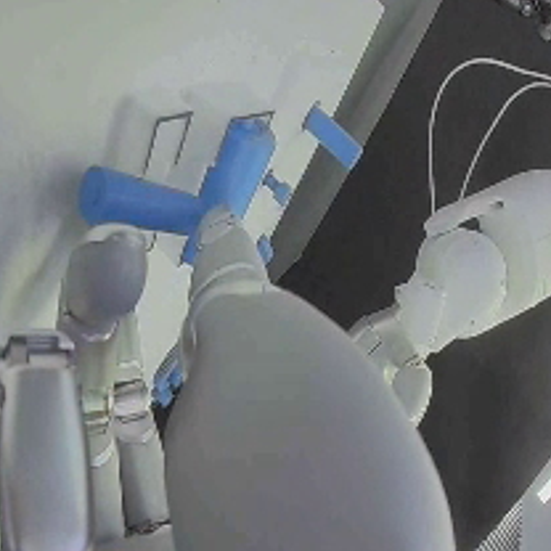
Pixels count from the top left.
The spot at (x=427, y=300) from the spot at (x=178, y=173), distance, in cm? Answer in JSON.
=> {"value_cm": 30.0}
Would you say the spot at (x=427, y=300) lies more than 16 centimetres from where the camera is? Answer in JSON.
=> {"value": true}
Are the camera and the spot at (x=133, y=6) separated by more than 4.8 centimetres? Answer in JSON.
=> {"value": true}
